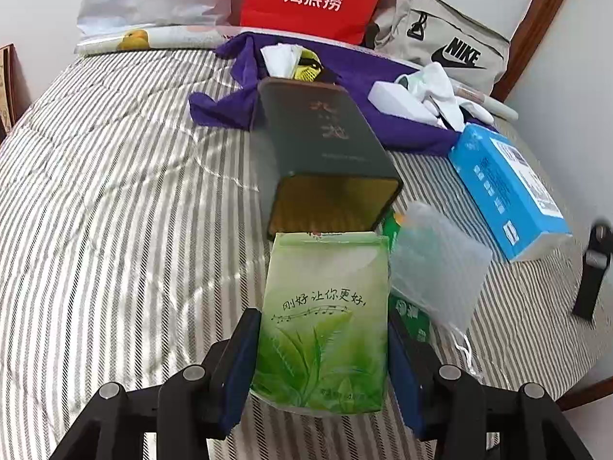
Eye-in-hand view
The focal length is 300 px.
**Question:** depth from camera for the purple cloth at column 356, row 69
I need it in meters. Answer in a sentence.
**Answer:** Seen from the camera, the purple cloth at column 356, row 69 lies at a depth of 0.400 meters.

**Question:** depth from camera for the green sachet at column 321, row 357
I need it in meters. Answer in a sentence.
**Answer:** Seen from the camera, the green sachet at column 321, row 357 lies at a depth of 0.099 meters.

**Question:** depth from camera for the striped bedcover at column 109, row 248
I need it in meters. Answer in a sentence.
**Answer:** Seen from the camera, the striped bedcover at column 109, row 248 lies at a depth of 0.156 meters.

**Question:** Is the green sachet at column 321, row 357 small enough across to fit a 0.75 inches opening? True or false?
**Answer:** false

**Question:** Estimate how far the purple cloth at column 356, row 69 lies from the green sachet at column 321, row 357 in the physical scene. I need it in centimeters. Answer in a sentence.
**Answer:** A straight line from the green sachet at column 321, row 357 to the purple cloth at column 356, row 69 would be 43.1 centimeters long.

